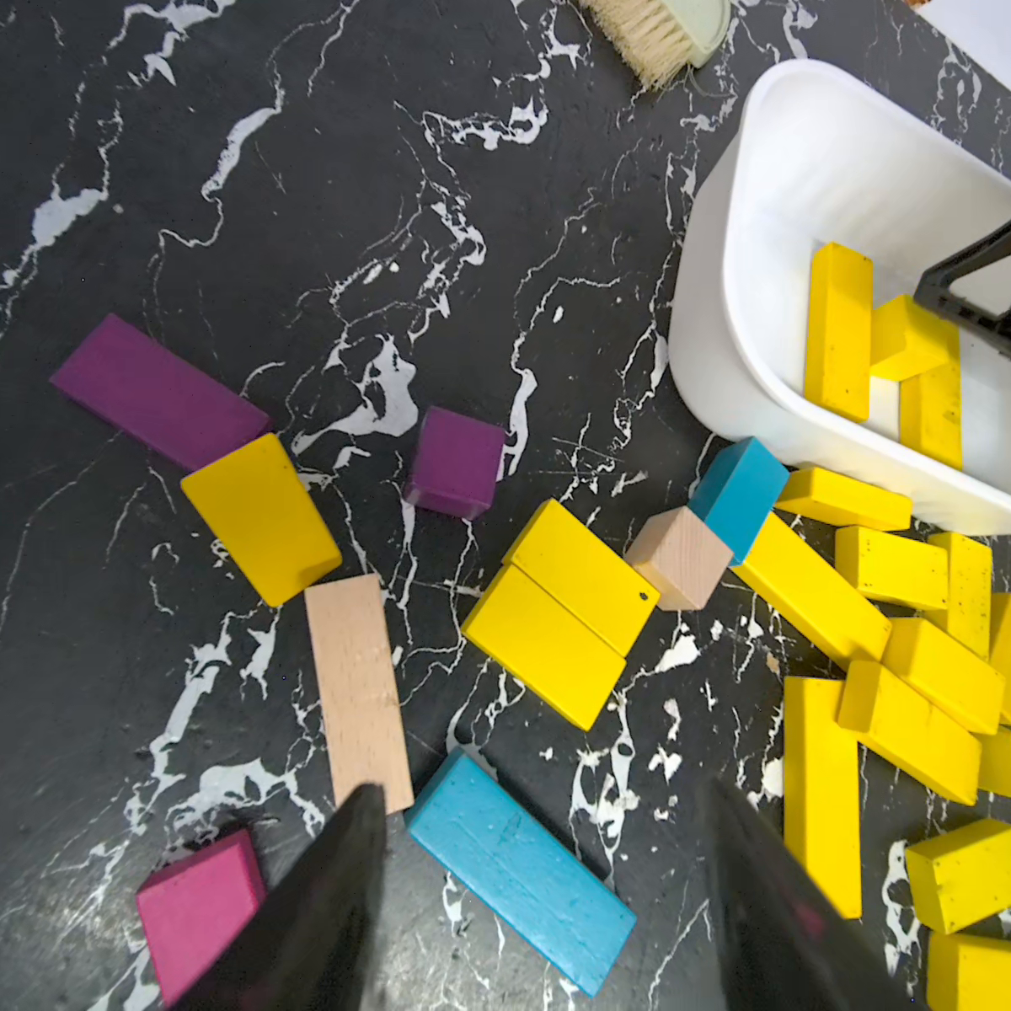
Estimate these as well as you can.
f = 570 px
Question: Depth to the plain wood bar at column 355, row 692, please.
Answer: I'd estimate 19.2 centimetres.

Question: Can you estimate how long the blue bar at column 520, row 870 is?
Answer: Looks like 9.0 centimetres.

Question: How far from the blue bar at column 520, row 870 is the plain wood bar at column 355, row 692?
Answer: It comes to 8.2 centimetres.

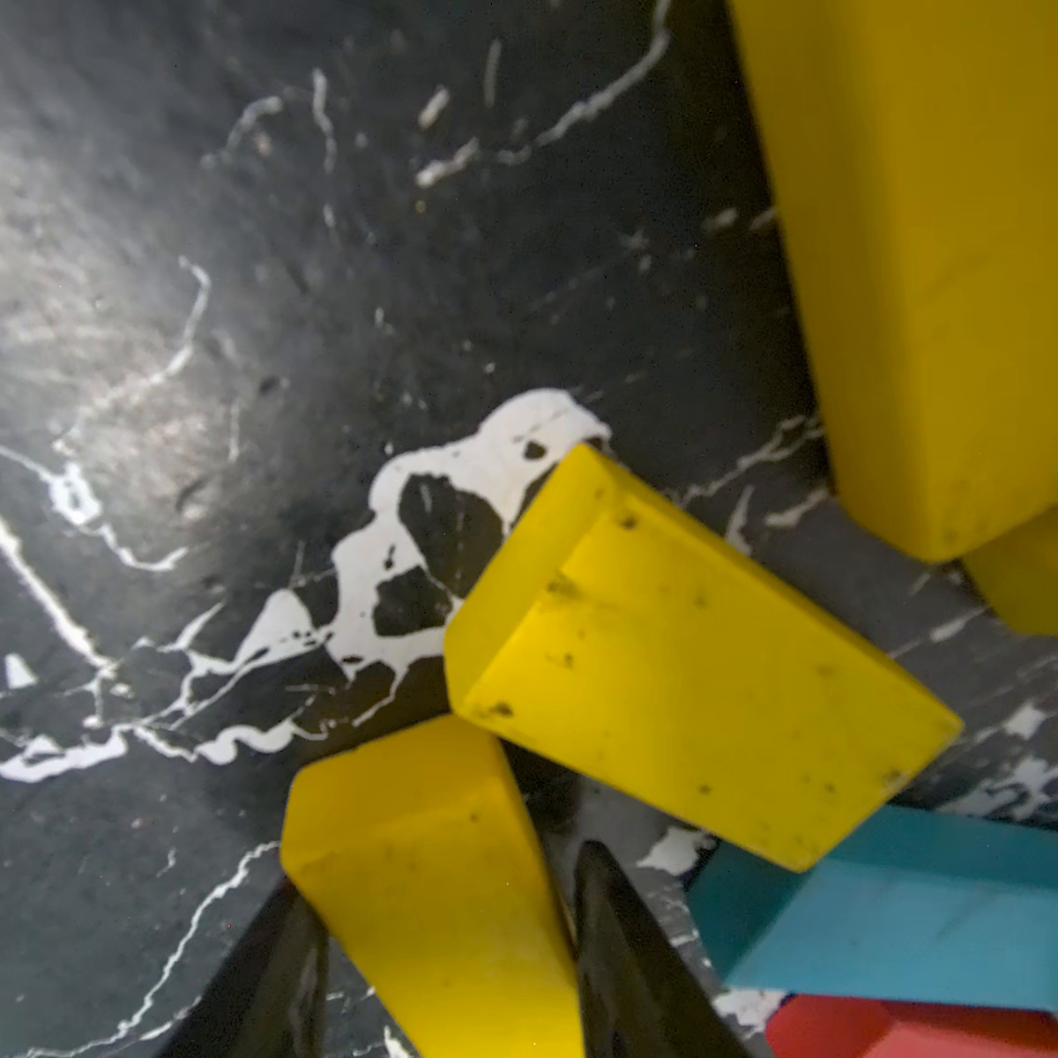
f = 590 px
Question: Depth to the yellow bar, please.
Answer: I'd estimate 6.4 centimetres.

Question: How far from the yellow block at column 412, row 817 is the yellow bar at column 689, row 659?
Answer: It comes to 3.7 centimetres.

